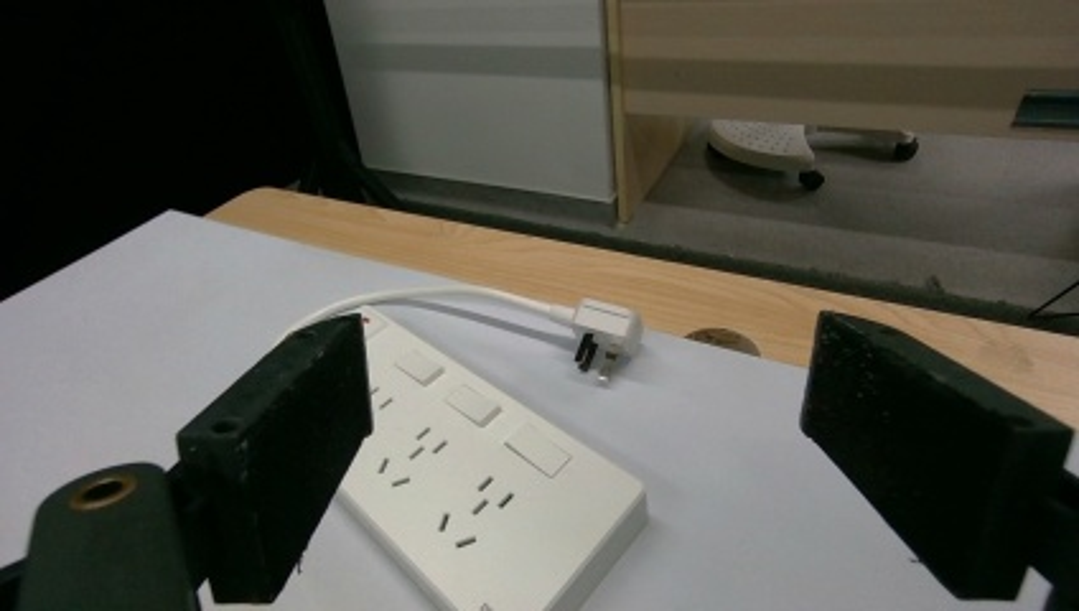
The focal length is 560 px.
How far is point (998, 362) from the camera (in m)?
0.307
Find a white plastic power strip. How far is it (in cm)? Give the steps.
Location: (500, 510)
Endpoints: (403, 568), (514, 400)
Size in the image = sqrt((514 - 403)^2 + (568 - 400)^2) = 201 px
True size: about 8.8 cm
Distance from the camera = focal length * true size / size in the image = 560 * 8.8 / 201 = 24.5 cm
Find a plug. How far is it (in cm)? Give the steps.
Location: (609, 327)
Endpoints: (579, 334), (635, 353)
Size in the image = sqrt((635 - 579)^2 + (353 - 334)^2) = 59 px
True size: about 3.3 cm
Distance from the camera = focal length * true size / size in the image = 560 * 3.3 / 59 = 31.3 cm
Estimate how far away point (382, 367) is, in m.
0.304
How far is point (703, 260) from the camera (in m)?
1.461
